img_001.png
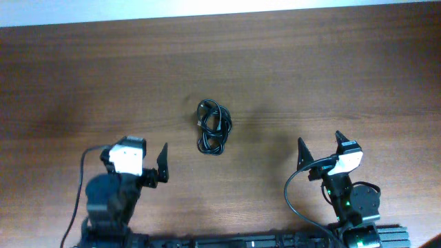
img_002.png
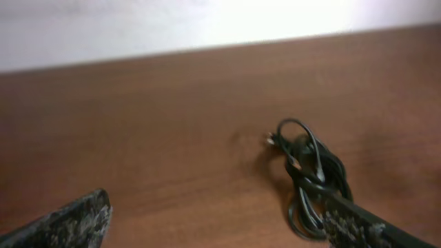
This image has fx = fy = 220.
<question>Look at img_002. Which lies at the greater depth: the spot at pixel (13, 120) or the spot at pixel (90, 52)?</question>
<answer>The spot at pixel (90, 52)</answer>
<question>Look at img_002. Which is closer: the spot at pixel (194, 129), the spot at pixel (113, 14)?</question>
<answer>The spot at pixel (194, 129)</answer>
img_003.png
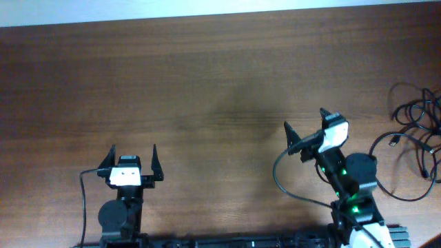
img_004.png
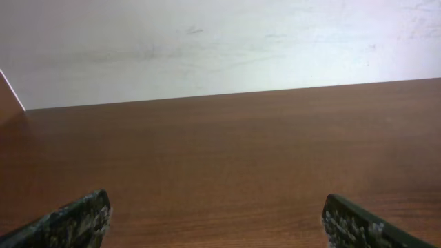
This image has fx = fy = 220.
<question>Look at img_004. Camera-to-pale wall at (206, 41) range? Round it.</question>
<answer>56 cm</answer>
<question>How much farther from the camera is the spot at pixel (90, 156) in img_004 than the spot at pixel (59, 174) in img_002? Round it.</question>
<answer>8 cm</answer>
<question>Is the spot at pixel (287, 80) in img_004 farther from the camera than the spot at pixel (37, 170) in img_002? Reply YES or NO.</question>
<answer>YES</answer>
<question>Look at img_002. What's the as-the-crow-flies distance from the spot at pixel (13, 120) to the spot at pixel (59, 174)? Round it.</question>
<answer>19 cm</answer>
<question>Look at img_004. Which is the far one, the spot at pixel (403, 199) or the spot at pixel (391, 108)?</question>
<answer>The spot at pixel (391, 108)</answer>
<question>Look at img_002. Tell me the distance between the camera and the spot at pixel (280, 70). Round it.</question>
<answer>53 cm</answer>
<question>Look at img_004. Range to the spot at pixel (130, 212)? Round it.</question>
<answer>30 cm</answer>
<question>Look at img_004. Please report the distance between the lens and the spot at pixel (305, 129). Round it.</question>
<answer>44 cm</answer>
